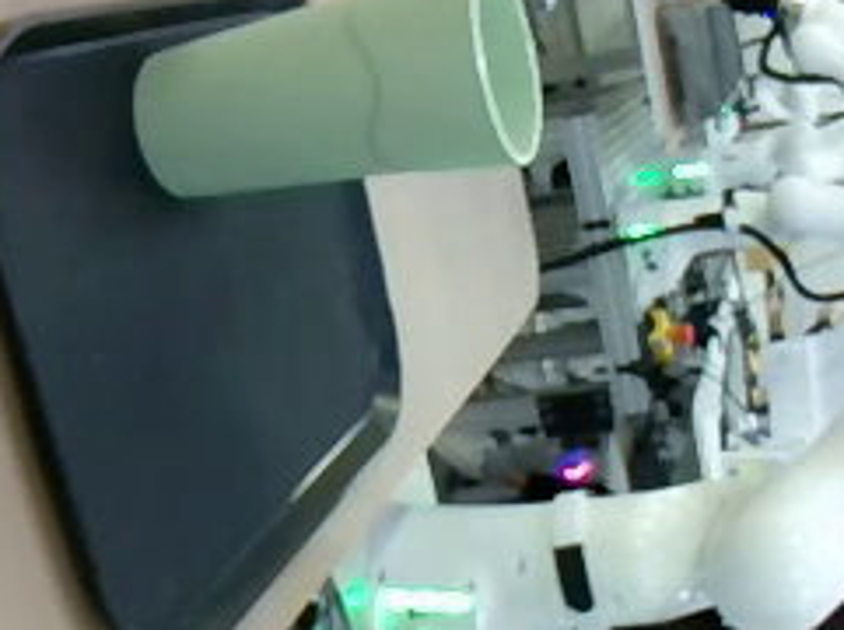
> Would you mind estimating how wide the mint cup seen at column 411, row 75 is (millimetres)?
71 millimetres
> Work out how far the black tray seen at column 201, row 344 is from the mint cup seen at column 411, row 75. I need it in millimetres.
165 millimetres
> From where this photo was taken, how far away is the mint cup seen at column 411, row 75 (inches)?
19 inches
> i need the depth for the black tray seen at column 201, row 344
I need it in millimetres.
563 millimetres
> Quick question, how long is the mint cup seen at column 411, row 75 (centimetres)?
17 centimetres
